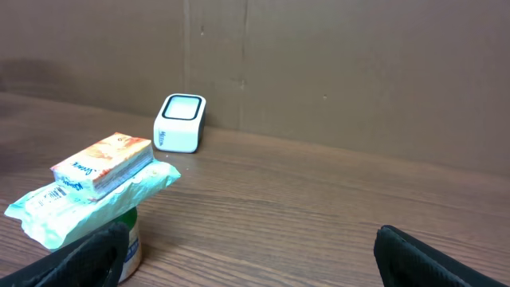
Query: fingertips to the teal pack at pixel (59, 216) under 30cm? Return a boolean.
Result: true
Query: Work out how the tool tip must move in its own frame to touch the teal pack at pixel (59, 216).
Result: 15.6cm to the left / 6.8cm down / 8.9cm forward
